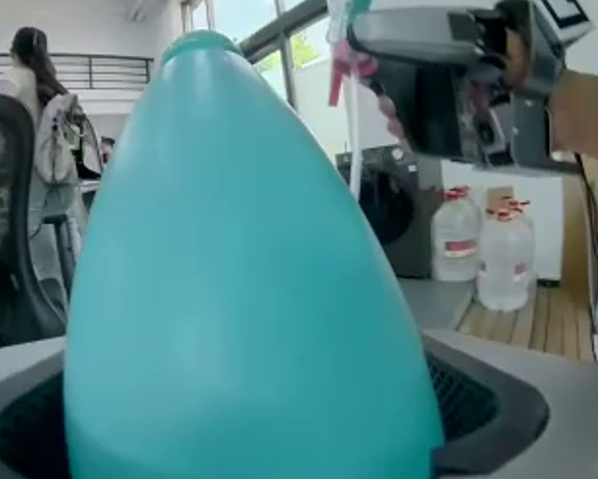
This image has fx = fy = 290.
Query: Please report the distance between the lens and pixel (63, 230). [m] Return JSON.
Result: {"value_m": 0.72}
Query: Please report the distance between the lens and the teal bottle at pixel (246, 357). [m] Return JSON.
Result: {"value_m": 0.06}
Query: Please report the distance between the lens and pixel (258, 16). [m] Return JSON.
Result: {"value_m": 3.36}
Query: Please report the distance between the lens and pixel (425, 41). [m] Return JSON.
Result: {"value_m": 0.15}
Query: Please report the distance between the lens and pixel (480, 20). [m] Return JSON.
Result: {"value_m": 0.14}
